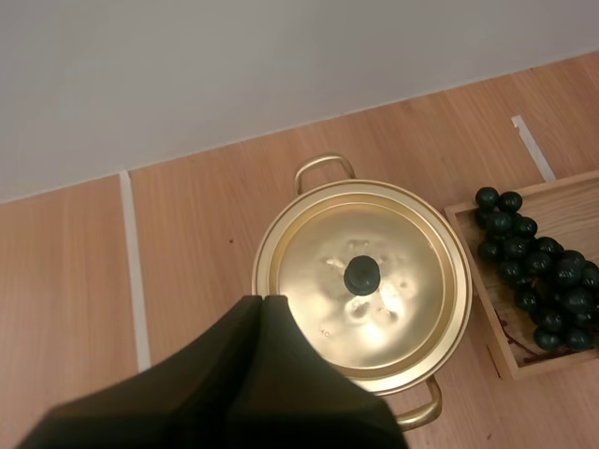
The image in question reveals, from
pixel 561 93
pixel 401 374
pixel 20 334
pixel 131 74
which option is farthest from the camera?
pixel 561 93

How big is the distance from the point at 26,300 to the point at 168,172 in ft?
0.652

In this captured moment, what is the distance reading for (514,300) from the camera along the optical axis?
31.7 centimetres

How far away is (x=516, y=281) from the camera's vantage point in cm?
31.2

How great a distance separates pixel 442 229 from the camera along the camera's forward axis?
29.8 centimetres

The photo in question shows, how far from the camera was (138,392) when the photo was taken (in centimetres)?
6.0

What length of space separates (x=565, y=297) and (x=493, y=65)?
0.271 meters

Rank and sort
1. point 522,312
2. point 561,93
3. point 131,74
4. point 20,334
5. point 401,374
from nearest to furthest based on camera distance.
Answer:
point 401,374 < point 131,74 < point 522,312 < point 20,334 < point 561,93

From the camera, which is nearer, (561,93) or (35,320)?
(35,320)

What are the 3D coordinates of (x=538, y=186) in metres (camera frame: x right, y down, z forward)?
(0.230, -0.036, 0.357)

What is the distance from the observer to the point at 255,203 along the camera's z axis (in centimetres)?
39.9

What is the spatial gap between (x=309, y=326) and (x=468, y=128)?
29.2 centimetres

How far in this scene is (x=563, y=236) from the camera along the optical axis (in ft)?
1.160

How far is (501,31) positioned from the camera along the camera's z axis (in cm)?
36.4

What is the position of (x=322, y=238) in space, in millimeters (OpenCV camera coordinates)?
(14, 12, 305)

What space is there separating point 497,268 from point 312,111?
0.820 feet

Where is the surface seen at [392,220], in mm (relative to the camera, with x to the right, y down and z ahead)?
(73, -3, 307)

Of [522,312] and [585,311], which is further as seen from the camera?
[522,312]

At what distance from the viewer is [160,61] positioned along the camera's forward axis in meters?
0.294

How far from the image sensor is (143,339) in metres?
0.356

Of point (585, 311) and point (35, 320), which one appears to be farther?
point (35, 320)

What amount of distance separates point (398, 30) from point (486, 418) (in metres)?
0.354

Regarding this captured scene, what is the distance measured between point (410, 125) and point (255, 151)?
0.591 ft
